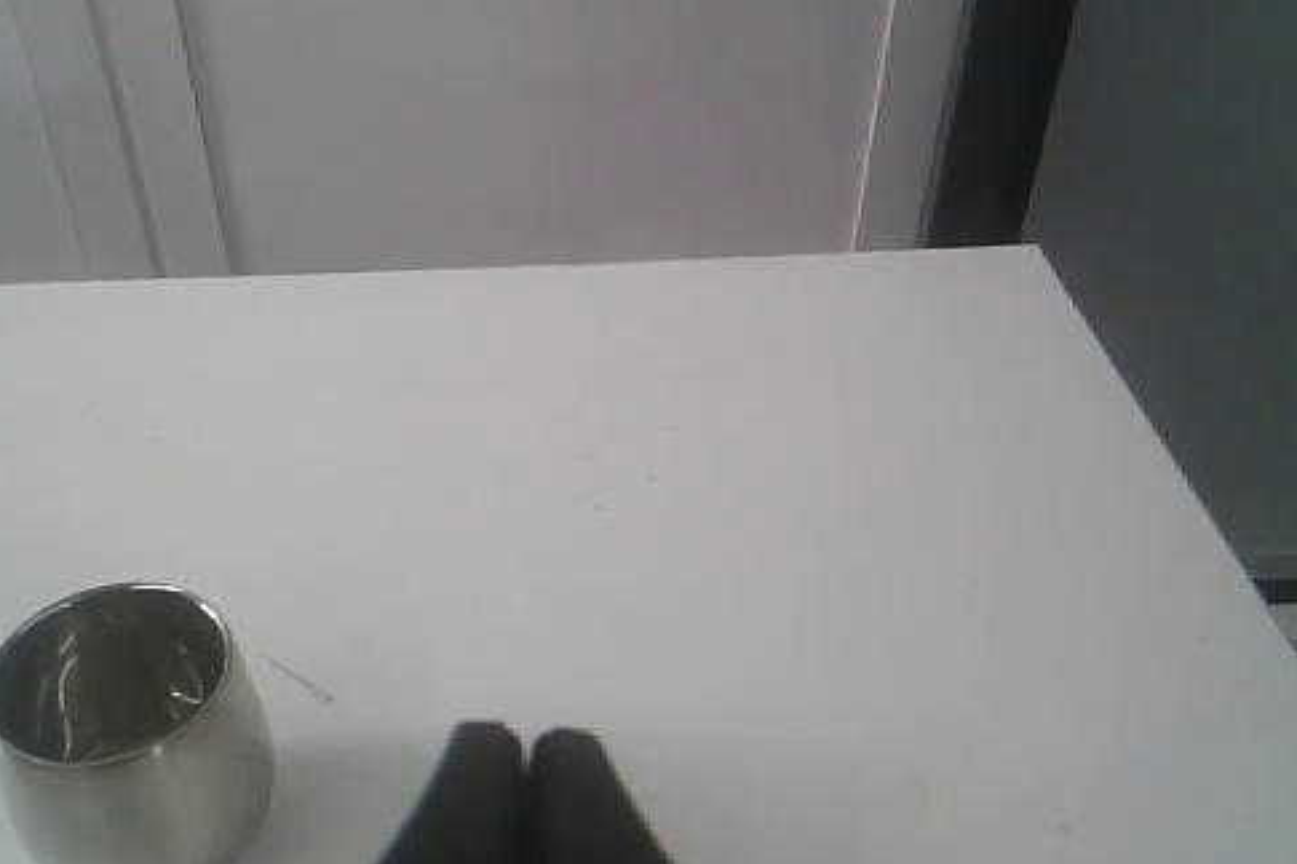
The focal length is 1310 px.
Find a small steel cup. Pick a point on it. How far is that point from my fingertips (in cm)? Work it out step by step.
Where the fingertips would meet: at (519, 826), depth ≈ 12.0 cm
Small steel cup: at (121, 710), depth ≈ 40.9 cm
Forward = object depth − fingertip depth = 40.9 − 12.0 = 28.9 cm
Right of the fingertips ≈ -12.4 cm
Down from the fingertips ≈ 4.0 cm
Straight-line distance = √(forward² + right² + down²) = √(28.9² + (-12.4)² + 4.0²) = 31.7 cm
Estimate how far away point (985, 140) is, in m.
0.99
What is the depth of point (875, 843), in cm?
41.4
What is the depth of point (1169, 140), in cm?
99.1
